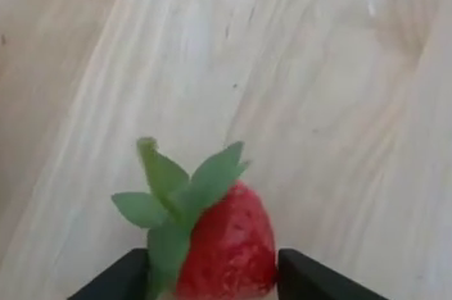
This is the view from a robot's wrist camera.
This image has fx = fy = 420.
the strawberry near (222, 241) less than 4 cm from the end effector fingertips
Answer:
Yes.
